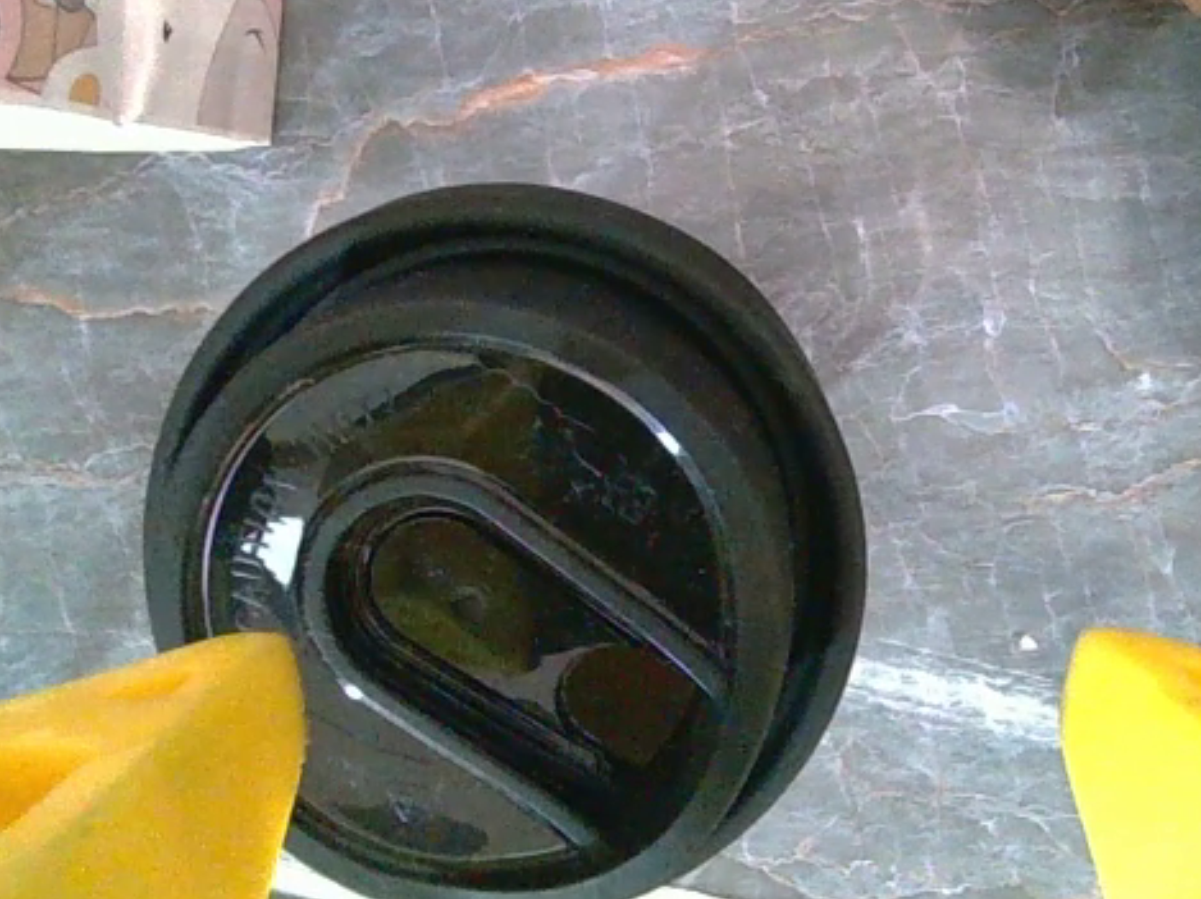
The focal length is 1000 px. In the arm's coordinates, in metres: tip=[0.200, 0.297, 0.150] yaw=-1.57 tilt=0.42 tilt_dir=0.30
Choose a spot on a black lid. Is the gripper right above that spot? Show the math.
Black lid: pixel (503, 449)
Where the gripper would land: (690, 645)
Offset right in the picture ≈ -0.019 m
Offset up in the picture ≈ 0.020 m
Picture right, in the arm's axes = (cos(yaw), sin(yaw)) = (cos(-1.57), sin(-1.57)) = (0.001, -1.000)
Picture up, in the arm's axes = (-sin(yaw), cos(yaw)) = (1.000, 0.001)
Move = offset right × picture right + offset up × picture up = -0.019 × (0.001, -1.000) + 0.020 × (1.000, 0.001) = (0.020, 0.019) m
Goal = tip + move = (0.200, 0.297) + (0.020, 0.019) = (0.220, 0.316) m
Distance to move = √(0.020² + 0.019²) = 0.028 m
Lined up (within 0.02 m)? 0.028 ≥ 0.02, so no
